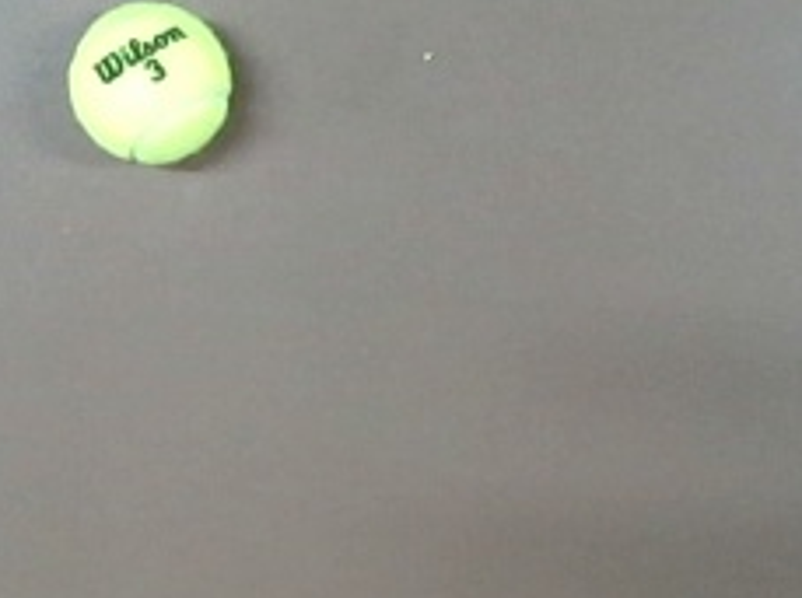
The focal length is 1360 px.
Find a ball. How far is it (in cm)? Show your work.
Location: (152, 78)
Opposite edges: (71, 83), (229, 83)
Apparent size = 229 - 71 = 158 px
Real size ≈ 6.5 cm
Depth = focal length × real size / apparent size = 1360 × 6.5 / 158 = 55.9 cm
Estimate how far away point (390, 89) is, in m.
0.614
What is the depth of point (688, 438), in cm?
63.6
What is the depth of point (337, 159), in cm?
61.9
